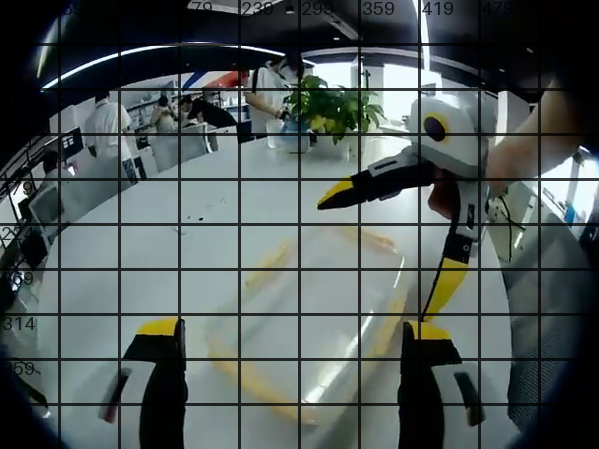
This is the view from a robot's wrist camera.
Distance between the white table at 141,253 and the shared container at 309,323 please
323 mm
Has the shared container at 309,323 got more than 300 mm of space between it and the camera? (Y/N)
N
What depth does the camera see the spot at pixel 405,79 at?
3299 mm
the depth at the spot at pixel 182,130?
1394 mm
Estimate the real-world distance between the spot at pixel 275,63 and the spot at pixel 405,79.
4354 mm
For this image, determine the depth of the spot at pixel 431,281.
230 mm
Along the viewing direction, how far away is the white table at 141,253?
288 mm
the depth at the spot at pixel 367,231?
331 mm
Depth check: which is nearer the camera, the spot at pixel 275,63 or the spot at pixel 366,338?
the spot at pixel 366,338
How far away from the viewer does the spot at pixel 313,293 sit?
230 mm
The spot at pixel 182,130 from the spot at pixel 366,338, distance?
1935 mm
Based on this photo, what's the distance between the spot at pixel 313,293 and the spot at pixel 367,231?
163 mm
